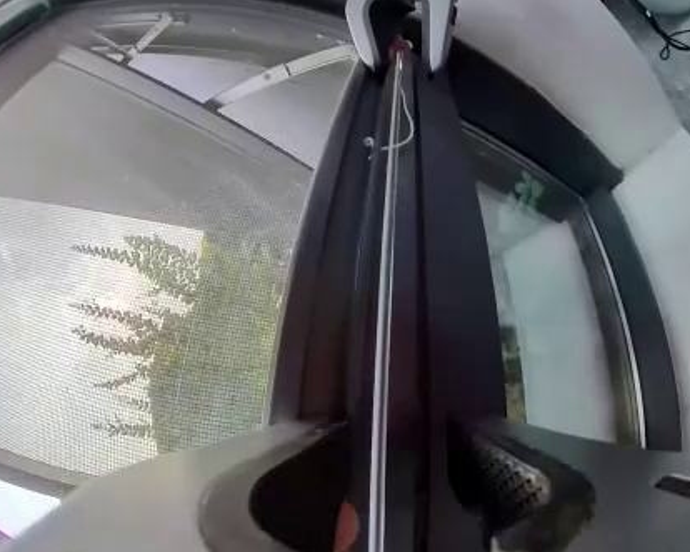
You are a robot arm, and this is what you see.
[request] Looking at this photo, what's the depth of point (289,182)?
[a] 95.4 inches [b] 199.9 inches [c] 21.7 inches [d] 45.6 inches
[reply] [c] 21.7 inches
[request] I want to know how far point (302,376) is from the camera.
[a] 7.2 inches [b] 22.8 inches [c] 12.9 inches [d] 4.1 inches
[reply] [d] 4.1 inches
[request] Taking depth into account, what's the distance between point (197,130) and point (302,376)?
[a] 40.5 inches [b] 72.5 inches [c] 129.8 inches [d] 22.6 inches
[reply] [d] 22.6 inches
[request] Please determine how far apart point (605,264) and point (202,209) are.
[a] 69.7 inches [b] 134.1 inches [c] 18.8 inches [d] 36.2 inches
[reply] [d] 36.2 inches
[request] Which is at less depth: point (605,264) or point (552,97)?
[a] point (552,97) [b] point (605,264)
[reply] [a] point (552,97)
[request] Depth to point (632,269), please.
[a] 14.5 inches [b] 8.7 inches
[reply] [a] 14.5 inches
[request] What's the camera's distance to point (197,130)?
[a] 12.5 inches [b] 8.5 inches [c] 18.4 inches
[reply] [c] 18.4 inches
[request] Range to point (202,209)?
[a] 37.7 inches [b] 82.4 inches [c] 17.2 inches [d] 180.4 inches
[reply] [c] 17.2 inches
